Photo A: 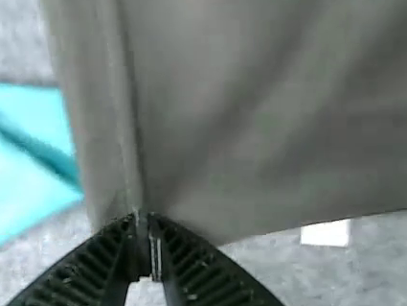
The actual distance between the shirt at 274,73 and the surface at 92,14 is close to 55 mm.
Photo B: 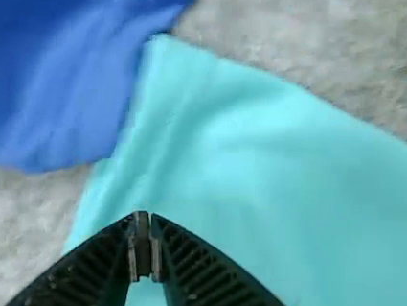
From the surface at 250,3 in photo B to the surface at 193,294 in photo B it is 92 mm.
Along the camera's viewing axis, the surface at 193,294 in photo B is 94 mm out.
